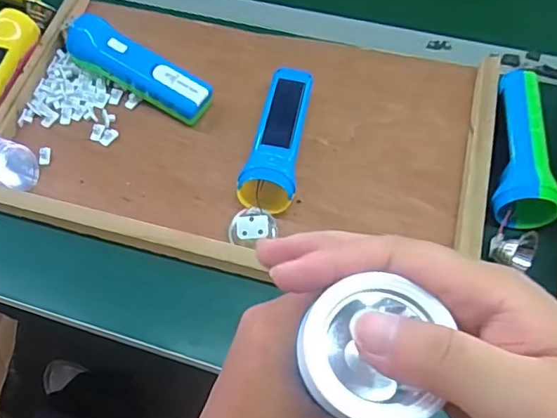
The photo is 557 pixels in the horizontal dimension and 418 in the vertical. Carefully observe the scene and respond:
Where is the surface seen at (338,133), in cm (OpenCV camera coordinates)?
(5.6, -7.4, 55.4)

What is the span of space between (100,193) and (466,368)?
402mm

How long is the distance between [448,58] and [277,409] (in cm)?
51.4

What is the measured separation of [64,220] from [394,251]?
14.43 inches

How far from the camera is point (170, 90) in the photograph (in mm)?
522

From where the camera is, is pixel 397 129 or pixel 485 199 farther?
pixel 397 129

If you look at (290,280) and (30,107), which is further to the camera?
(30,107)

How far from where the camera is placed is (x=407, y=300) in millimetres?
193

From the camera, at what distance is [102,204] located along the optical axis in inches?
19.01

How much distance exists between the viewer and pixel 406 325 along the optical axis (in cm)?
17.7

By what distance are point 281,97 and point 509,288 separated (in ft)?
1.235

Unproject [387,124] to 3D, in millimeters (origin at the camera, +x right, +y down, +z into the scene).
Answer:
(105, -82, 560)

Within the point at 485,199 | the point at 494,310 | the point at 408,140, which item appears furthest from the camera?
the point at 408,140

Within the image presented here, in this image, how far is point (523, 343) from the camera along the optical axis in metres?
0.176

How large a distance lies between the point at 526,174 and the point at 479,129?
0.071m

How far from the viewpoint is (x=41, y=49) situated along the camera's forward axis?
0.563 metres

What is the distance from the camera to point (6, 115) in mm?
518

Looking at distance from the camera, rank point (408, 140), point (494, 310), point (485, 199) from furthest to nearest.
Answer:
point (408, 140) → point (485, 199) → point (494, 310)

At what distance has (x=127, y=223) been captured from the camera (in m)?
0.459

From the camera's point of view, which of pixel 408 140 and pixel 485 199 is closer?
pixel 485 199

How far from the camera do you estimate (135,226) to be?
455 mm

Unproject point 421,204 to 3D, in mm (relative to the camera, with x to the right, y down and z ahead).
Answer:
(129, -2, 515)

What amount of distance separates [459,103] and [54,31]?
442mm
